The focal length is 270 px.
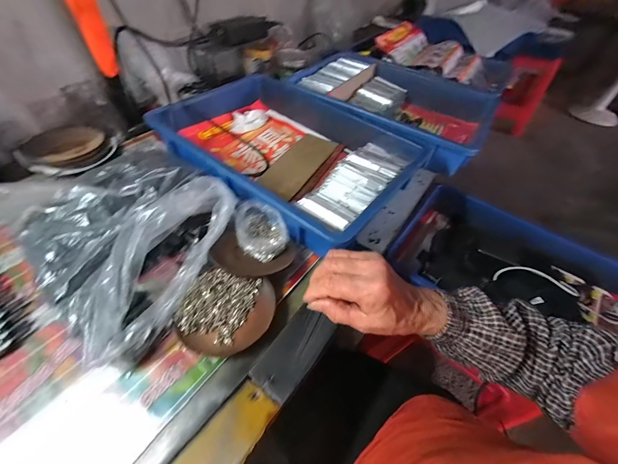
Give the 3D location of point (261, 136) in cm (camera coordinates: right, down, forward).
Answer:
(-10.3, -20.6, 57.6)

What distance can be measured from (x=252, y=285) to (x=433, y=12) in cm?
152.9

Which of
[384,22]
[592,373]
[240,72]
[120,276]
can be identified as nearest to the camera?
[592,373]

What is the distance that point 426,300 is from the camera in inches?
10.39

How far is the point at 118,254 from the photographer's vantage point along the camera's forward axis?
0.32m

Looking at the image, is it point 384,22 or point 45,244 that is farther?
point 384,22

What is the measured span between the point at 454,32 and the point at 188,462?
4.760 feet

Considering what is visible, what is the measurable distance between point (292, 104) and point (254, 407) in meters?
0.58

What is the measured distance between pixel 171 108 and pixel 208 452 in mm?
507

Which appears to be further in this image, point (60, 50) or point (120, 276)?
point (60, 50)

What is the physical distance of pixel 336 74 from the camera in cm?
66.2

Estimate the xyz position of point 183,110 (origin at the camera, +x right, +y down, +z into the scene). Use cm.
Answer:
(-24.1, -23.1, 51.0)

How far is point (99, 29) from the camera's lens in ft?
1.42

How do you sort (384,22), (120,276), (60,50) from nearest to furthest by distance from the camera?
(120,276) → (60,50) → (384,22)

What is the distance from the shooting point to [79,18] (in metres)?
0.41

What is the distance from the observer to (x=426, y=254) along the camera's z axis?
0.53 metres

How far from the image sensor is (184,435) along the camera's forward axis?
0.824 ft

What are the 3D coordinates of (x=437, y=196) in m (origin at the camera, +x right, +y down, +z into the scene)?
(0.313, -0.087, 0.649)

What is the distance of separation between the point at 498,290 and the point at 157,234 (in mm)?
594

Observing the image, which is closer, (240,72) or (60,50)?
(60,50)

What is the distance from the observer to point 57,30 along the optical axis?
0.44m

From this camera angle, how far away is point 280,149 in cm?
55.3

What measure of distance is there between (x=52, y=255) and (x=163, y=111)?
284mm
